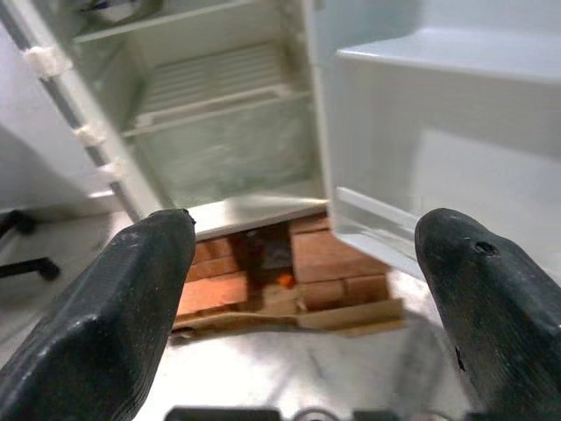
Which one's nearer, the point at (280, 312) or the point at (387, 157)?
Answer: The point at (387, 157).
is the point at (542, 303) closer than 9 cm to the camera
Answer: Yep.
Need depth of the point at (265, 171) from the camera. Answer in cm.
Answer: Around 83.2 cm.
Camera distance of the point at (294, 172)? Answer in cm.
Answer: Around 84.3 cm.
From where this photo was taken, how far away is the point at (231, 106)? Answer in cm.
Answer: Around 69.0 cm.
